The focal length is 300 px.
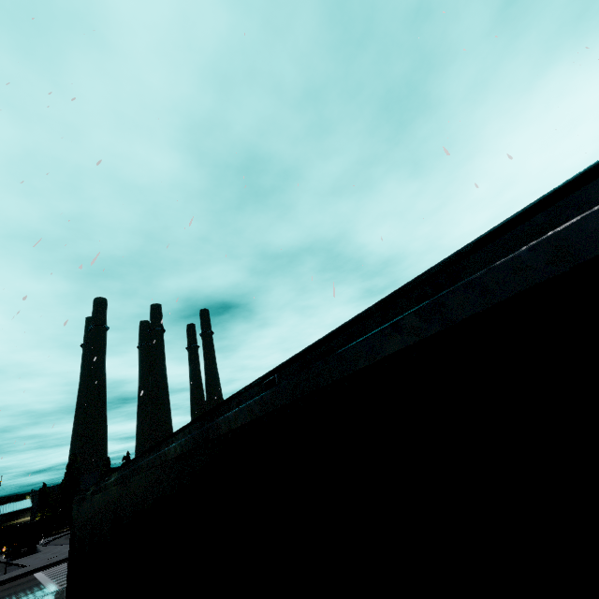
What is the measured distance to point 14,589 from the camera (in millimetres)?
20234

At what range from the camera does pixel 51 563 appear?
25.3 meters

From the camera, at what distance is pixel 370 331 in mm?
1356

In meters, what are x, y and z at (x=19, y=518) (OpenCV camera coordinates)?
(-70.84, 55.23, 75.69)

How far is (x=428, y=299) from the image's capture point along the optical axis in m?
1.16

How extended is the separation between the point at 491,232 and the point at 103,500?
705 cm

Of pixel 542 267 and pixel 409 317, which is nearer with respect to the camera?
pixel 542 267

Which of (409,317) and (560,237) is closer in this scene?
(560,237)

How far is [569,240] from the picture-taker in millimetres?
821

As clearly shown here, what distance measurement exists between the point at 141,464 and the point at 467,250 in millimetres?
4276

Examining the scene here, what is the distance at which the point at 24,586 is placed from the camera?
20.2 metres

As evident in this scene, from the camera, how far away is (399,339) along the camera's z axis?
118 centimetres

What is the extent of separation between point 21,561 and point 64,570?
20650mm

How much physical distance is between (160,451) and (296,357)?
2.54 meters

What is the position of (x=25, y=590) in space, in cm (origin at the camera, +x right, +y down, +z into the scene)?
(-1727, 1833, 1889)

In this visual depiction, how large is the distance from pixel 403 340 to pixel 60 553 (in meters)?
46.3

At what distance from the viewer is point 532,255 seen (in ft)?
2.89

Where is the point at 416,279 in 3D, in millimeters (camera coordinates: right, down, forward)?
(452, -77, 1152)

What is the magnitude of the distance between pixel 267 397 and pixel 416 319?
3.52ft

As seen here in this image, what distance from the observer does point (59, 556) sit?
28.6 m
